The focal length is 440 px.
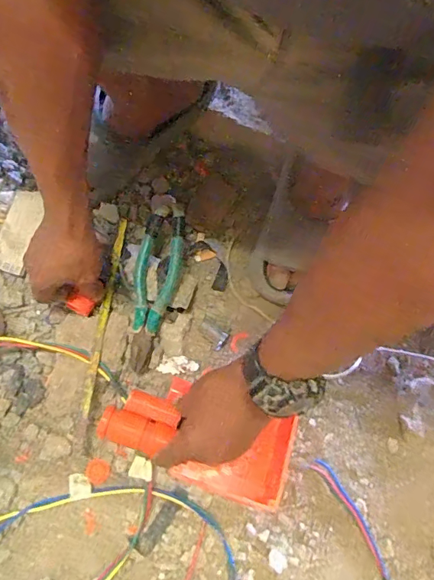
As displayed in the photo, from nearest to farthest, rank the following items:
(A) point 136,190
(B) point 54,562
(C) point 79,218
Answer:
(C) point 79,218
(B) point 54,562
(A) point 136,190

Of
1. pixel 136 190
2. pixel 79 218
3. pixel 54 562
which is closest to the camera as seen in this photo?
pixel 79 218

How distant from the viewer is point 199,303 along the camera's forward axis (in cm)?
59.5

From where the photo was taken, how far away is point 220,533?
52.3 centimetres

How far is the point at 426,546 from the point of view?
1.691 feet

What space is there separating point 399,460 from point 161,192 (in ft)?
1.566

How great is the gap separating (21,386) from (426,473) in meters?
0.514

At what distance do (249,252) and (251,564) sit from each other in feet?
1.274

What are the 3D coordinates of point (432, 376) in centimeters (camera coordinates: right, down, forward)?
(27.7, 11.2, 56.1)

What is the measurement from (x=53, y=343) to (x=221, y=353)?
0.217m

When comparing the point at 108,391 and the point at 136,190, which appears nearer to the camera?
the point at 108,391

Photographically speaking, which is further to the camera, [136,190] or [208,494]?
[136,190]

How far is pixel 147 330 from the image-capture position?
54.5 cm

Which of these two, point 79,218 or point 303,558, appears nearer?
point 79,218

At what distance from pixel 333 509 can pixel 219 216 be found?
413 mm

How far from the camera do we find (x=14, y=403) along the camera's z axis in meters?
0.549

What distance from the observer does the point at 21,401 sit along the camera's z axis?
0.547 meters

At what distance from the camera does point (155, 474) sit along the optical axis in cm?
52.6

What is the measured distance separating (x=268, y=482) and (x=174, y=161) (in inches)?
17.81

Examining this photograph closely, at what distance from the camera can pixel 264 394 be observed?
361 mm

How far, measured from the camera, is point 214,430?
16.17 inches

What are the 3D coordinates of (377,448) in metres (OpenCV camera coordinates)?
(0.202, 0.199, 0.549)

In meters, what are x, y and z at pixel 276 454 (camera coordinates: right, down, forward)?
(0.073, 0.201, 0.534)
